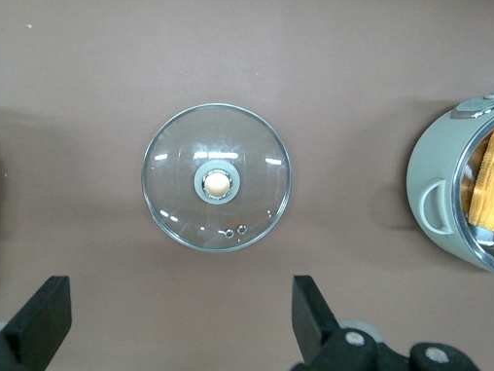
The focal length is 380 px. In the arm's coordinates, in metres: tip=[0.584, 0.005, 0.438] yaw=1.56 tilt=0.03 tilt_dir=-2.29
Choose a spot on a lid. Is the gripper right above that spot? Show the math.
Lid: pixel (217, 162)
Where the gripper would land: (207, 163)
Gap right in the image ≈ 0.016 m
Gap up in the image ≈ 0.002 m
Image right, in the arm's axes = (cos(yaw), sin(yaw)) = (cos(1.56), sin(1.56)) = (0.011, 1.000)
Image up, in the arm's axes = (-sin(yaw), cos(yaw)) = (-1.000, 0.011)
Move = gap right × image right + gap up × image up = 0.016 × (0.011, 1.000) + 0.002 × (-1.000, 0.011) = (-0.002, 0.016) m
Goal = tip + move = (0.584, 0.005) + (-0.002, 0.016) = (0.582, 0.021) m
Distance to move = √((-0.002)² + 0.016²) = 0.016 m
Lined up (within 0.02 m)? 0.016 < 0.02, so yes
